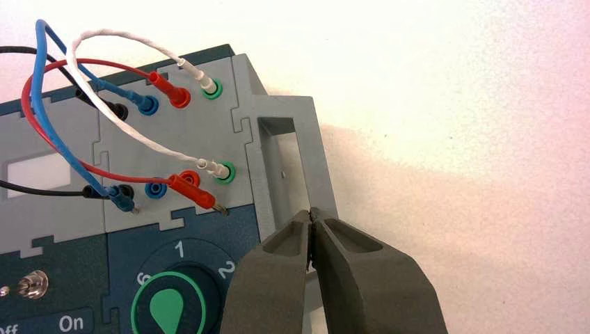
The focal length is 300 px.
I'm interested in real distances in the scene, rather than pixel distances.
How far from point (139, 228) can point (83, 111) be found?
9.5 centimetres

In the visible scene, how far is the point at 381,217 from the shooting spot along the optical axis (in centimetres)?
24.7

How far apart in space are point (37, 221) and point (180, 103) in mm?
125

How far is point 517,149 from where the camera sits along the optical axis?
0.789 feet

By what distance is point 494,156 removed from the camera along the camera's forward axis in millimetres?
242

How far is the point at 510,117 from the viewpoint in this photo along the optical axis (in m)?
0.25

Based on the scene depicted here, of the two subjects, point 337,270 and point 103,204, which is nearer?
point 337,270

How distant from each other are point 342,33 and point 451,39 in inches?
3.84

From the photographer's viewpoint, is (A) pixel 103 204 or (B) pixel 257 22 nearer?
(A) pixel 103 204

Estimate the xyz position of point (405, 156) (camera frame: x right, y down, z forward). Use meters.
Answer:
(0.096, -0.007, 0.253)

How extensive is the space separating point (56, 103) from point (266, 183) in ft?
0.55

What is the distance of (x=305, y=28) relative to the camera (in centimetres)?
28.9

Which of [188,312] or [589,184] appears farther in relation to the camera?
[589,184]

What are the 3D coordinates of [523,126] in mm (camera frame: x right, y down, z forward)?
(190, -32, 243)

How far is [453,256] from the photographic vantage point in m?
0.23

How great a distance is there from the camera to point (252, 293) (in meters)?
0.07

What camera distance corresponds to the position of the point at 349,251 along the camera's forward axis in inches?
3.55

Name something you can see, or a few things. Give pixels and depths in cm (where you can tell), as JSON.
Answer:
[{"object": "grey end handle", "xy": [306, 138], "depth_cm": 17.9}, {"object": "looped jumper wires", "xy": [87, 88]}, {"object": "green knob", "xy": [168, 307], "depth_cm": 15.2}]
